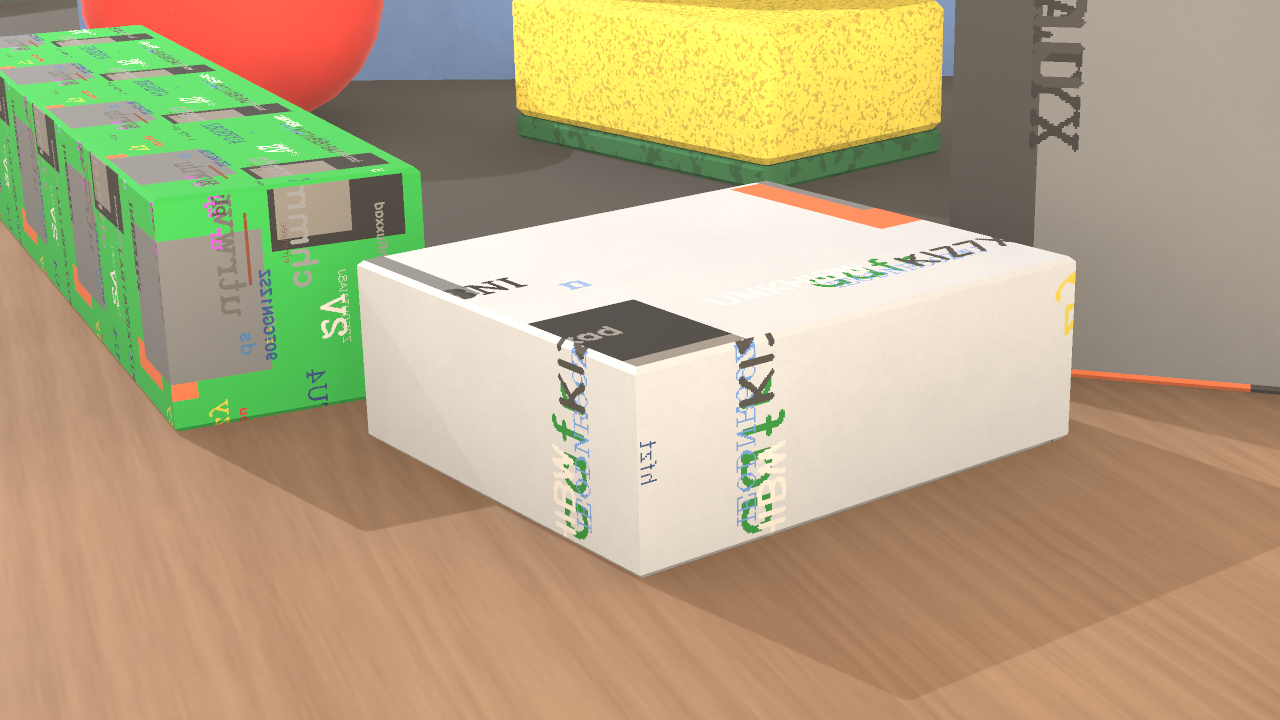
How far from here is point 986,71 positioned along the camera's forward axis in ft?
1.037

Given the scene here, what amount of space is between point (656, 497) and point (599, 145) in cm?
25.9

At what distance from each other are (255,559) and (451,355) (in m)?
0.041

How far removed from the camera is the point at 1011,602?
246 millimetres

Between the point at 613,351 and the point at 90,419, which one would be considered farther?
the point at 90,419

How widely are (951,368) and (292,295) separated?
106 millimetres

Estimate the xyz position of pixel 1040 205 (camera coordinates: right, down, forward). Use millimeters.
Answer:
(65, -25, 320)

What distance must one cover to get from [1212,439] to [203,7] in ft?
0.998

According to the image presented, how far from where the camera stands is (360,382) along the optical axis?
32.5 cm

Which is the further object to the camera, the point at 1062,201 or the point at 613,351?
the point at 1062,201

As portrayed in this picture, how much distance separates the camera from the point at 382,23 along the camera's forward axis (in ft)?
2.014

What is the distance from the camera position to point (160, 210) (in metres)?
0.302

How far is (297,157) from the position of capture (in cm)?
32.9

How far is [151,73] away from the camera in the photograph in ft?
1.357

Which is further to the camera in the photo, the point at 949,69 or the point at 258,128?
the point at 949,69

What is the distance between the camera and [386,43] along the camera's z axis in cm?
61.6

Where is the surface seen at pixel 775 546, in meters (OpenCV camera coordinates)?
(0.018, 0.025, 0.265)
